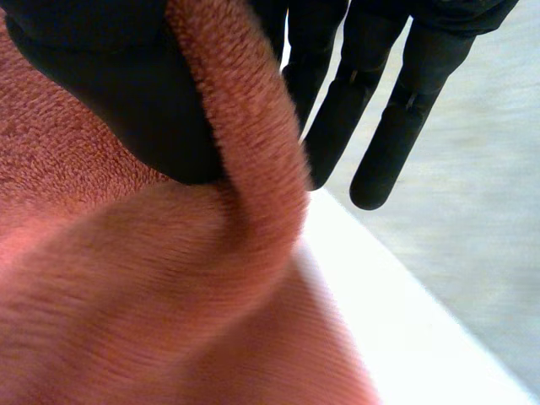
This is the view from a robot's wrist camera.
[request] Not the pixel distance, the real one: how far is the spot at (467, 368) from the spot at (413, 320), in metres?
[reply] 0.069 meters
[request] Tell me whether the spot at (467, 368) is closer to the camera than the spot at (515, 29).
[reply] yes
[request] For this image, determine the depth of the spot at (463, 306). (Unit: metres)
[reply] 0.451 meters
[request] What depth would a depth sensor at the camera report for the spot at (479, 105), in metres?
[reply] 0.495 meters
